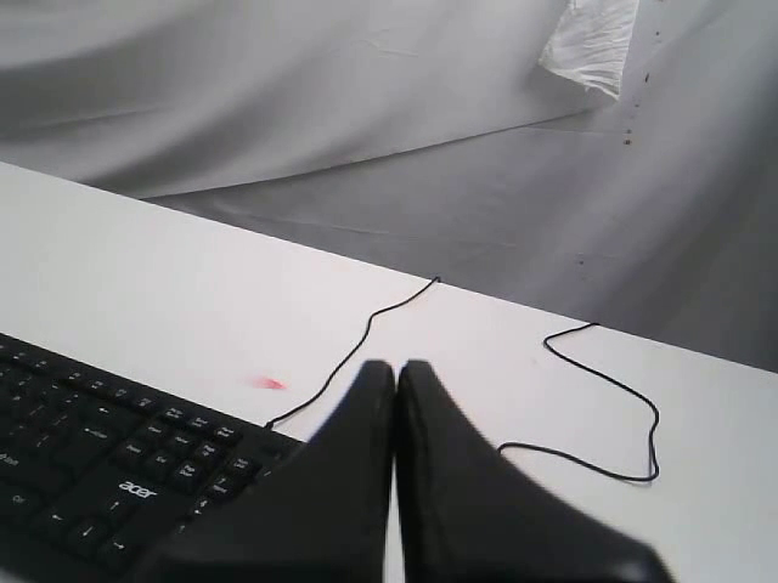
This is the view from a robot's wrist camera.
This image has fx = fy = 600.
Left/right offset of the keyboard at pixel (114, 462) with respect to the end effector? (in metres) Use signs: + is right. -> -0.158
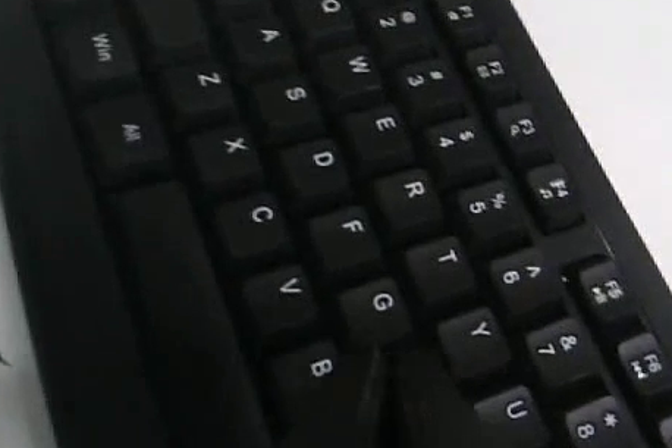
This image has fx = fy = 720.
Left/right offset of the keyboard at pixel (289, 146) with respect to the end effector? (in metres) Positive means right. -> -0.023
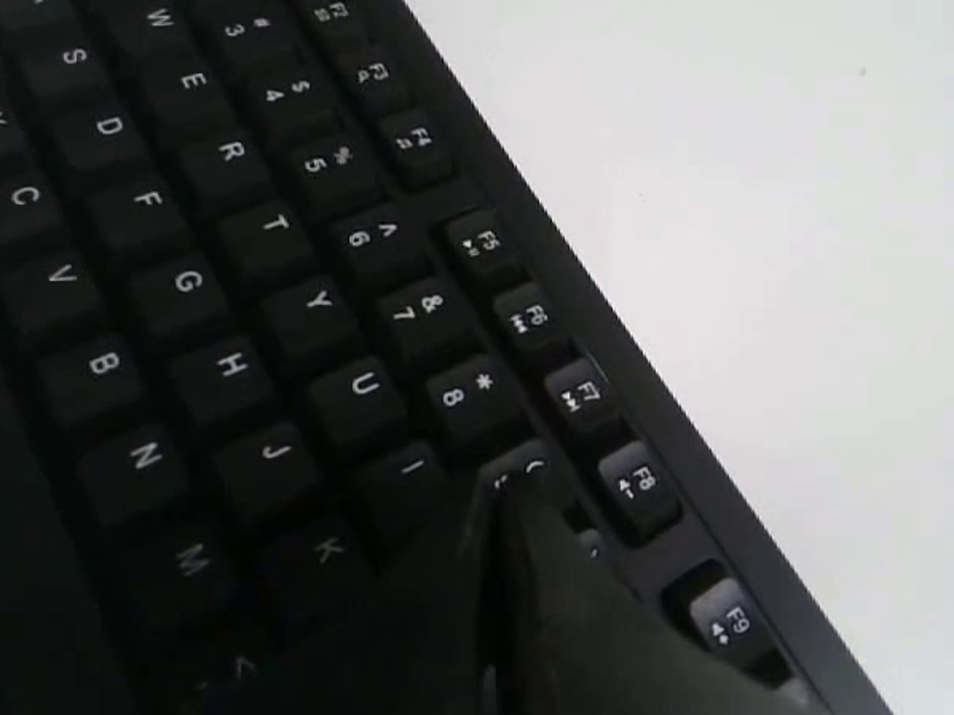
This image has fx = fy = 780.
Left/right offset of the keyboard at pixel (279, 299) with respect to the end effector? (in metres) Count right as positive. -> -0.039
